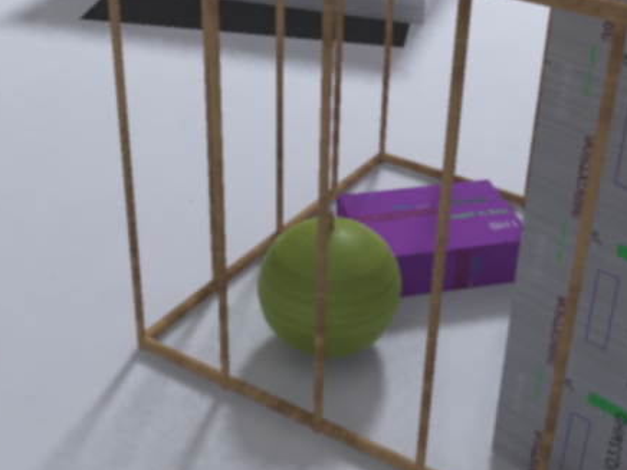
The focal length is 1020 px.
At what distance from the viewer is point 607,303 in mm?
354

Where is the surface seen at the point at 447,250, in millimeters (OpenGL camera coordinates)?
(67, -8, -509)

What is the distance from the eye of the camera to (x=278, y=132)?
523 mm

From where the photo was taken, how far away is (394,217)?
533mm

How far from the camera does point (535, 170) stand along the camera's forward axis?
0.354 metres

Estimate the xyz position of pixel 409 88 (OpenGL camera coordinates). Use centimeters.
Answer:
(6.9, 10.6, -73.3)

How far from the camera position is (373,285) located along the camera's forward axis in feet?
1.464

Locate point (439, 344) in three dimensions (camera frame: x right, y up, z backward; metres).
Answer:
(0.060, -0.052, -0.487)

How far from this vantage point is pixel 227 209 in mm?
588

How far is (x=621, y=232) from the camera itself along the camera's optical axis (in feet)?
1.109

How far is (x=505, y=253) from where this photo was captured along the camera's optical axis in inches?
20.40

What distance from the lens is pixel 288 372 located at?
0.469 meters
